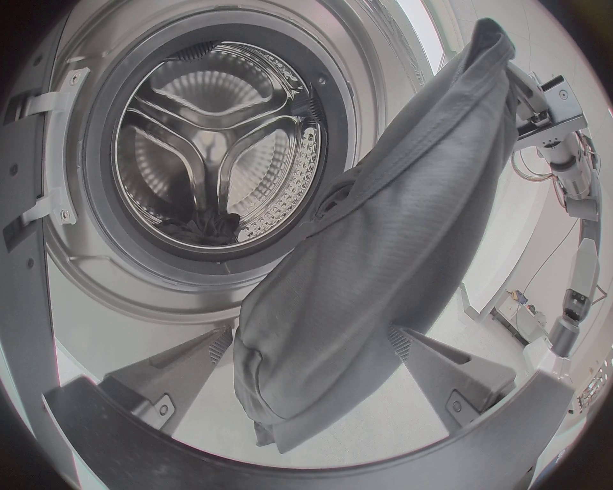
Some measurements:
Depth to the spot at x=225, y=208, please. I'd say 43.2 cm.
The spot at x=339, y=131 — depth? Its depth is about 20.2 cm.
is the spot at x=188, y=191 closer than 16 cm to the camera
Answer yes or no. no
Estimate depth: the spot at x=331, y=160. Roughly 24.3 cm from the viewpoint.
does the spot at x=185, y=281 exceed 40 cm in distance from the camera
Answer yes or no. no
